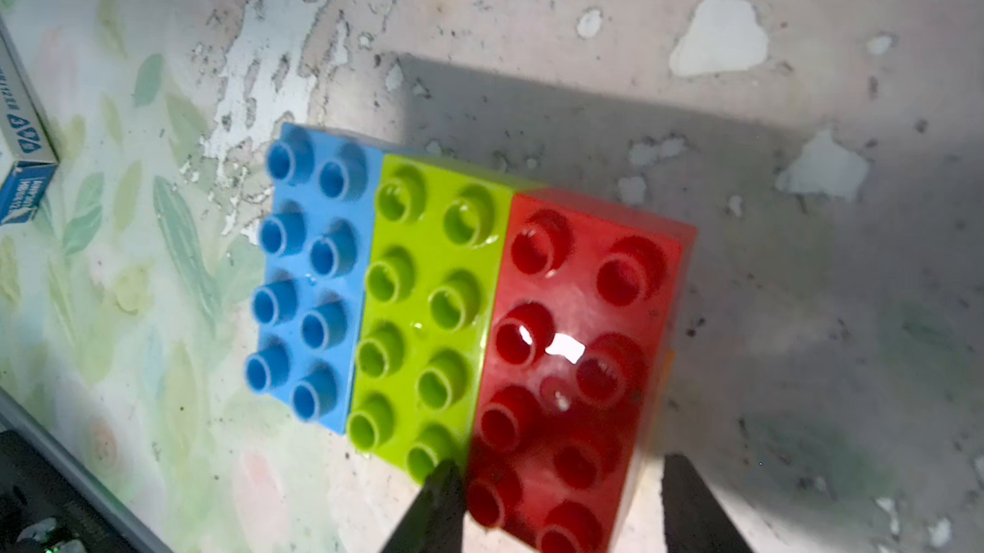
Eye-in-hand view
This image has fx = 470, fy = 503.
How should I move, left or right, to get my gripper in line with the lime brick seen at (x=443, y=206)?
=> Relative to my fingers, the lime brick seen at (x=443, y=206) is on my left.
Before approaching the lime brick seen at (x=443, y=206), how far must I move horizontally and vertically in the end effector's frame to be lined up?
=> The in-plane displacement from the gripper axis to the lime brick seen at (x=443, y=206) amounts to 2.2 cm left and 4.8 cm up.
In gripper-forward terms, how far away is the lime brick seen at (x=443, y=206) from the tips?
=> The gripper's remaining advance to be level with the lime brick seen at (x=443, y=206) is 1.9 cm.
